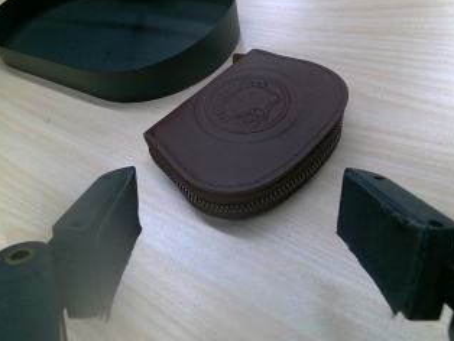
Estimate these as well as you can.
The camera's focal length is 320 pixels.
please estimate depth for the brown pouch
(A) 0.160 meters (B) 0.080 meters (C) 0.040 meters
(A) 0.160 meters
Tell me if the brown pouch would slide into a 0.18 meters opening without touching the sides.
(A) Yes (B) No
(A) Yes
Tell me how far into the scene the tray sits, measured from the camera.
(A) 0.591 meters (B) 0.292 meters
(B) 0.292 meters
